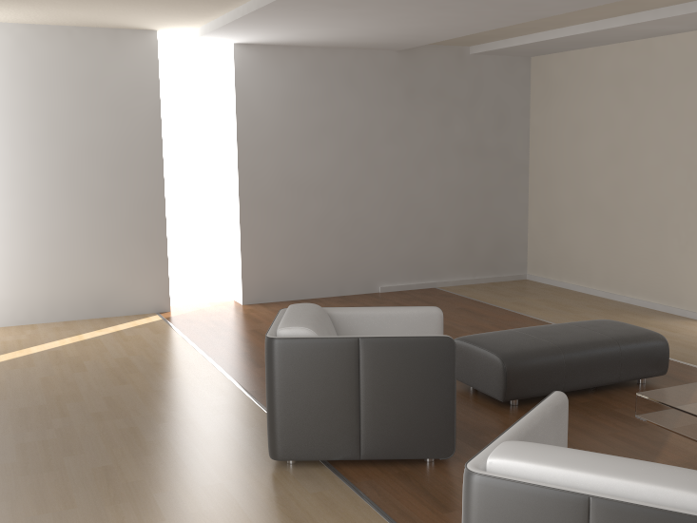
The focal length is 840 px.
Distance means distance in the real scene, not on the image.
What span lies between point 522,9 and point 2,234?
474 centimetres

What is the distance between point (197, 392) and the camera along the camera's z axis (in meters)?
5.44

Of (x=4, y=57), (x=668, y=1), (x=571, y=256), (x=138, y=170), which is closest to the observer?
(x=668, y=1)

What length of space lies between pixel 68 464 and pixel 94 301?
12.3 feet

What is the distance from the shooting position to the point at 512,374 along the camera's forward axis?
192 inches

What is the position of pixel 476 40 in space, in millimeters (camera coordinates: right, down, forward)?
(1302, -2237, 8522)

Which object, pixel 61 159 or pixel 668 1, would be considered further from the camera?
pixel 61 159

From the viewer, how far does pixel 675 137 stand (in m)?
7.47

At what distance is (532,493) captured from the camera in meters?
2.22

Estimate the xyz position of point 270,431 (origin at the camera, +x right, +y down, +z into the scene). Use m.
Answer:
(-0.37, 0.82, 4.07)

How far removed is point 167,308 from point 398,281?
8.07 feet

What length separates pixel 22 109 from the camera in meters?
7.40

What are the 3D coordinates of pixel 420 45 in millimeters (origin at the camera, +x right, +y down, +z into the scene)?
(706, -2105, 8221)

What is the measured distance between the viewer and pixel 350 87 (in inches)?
337

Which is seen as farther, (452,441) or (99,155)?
(99,155)

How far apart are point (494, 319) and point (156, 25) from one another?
3925 mm

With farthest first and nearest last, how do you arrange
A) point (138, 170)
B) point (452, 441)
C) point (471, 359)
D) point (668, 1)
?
point (138, 170) → point (668, 1) → point (471, 359) → point (452, 441)

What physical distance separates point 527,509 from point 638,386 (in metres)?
3.42

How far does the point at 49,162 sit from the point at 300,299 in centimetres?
270

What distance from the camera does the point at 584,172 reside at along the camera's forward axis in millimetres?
8653

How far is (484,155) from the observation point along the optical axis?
9.28m

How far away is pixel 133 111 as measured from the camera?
7765 millimetres

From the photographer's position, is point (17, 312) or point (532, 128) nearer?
point (17, 312)
